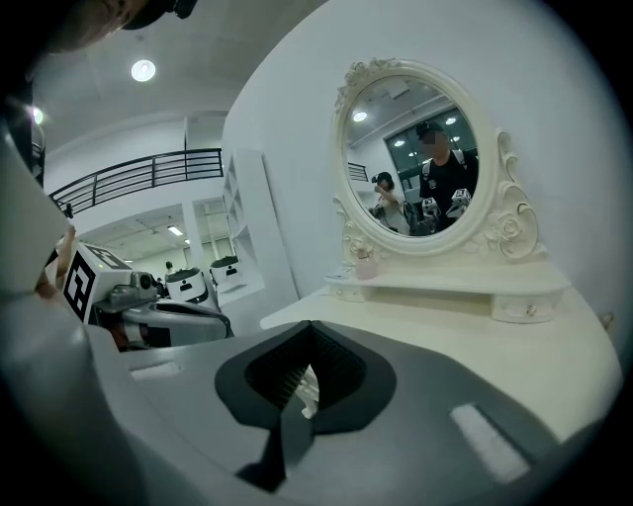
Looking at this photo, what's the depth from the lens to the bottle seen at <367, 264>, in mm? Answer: 481 millimetres
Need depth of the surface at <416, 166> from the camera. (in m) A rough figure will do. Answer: 0.37 metres
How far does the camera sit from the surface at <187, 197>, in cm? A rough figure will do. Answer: 235 centimetres
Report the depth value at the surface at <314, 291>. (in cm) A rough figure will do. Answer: 102 centimetres
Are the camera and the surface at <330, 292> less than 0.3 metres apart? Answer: no
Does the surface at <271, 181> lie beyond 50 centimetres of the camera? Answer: yes
